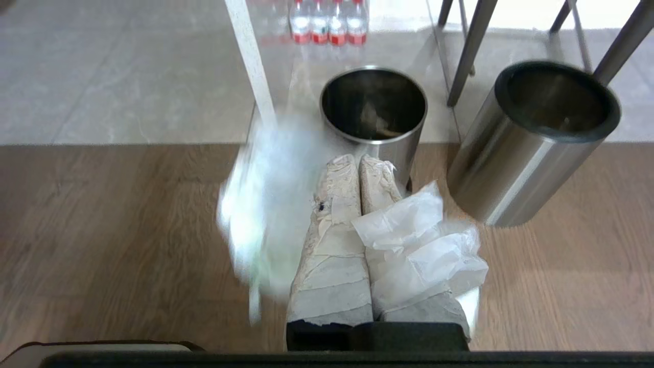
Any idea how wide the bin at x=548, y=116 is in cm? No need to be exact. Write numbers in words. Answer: twenty-two centimetres
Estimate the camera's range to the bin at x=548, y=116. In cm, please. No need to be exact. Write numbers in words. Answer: sixty-seven centimetres
